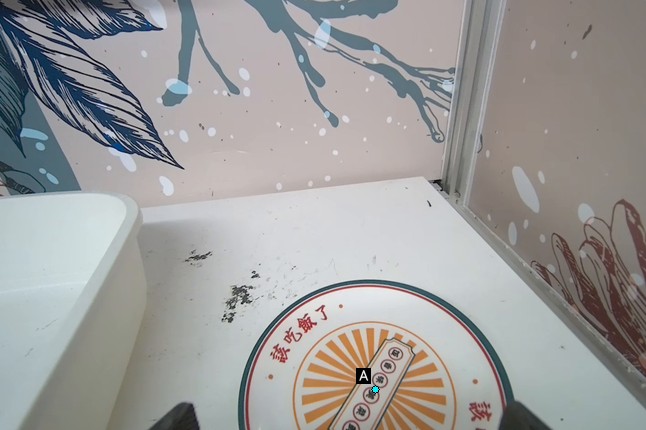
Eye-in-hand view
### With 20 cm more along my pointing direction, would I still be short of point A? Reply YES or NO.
NO

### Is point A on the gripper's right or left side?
right

